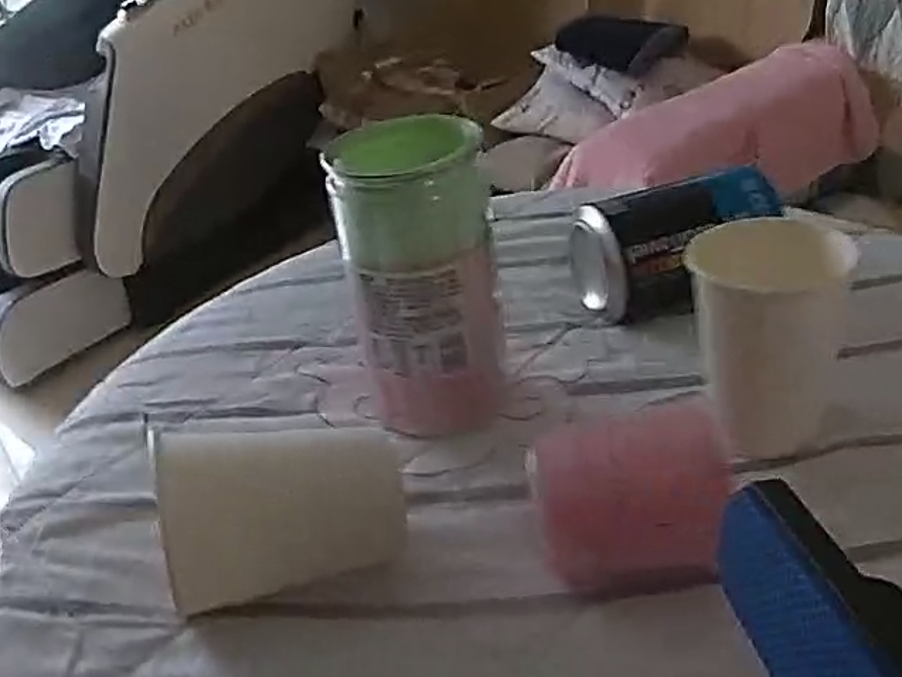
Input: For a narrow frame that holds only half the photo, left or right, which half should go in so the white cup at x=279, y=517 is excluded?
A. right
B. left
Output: A
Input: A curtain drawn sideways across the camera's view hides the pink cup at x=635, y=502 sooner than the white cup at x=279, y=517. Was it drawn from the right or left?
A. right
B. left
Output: A
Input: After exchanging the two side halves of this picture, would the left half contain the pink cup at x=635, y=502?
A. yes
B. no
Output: A
